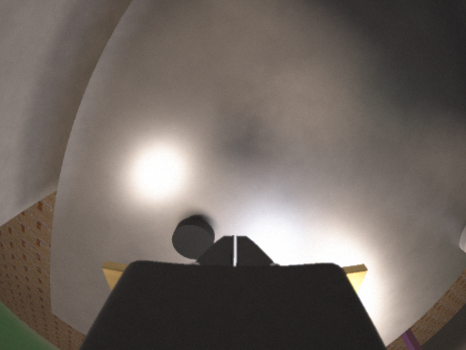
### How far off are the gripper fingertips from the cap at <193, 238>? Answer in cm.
11.0 centimetres

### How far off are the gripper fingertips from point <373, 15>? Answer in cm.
26.9 centimetres

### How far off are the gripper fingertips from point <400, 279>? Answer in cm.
35.3 centimetres

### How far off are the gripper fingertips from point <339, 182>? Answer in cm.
15.2 centimetres

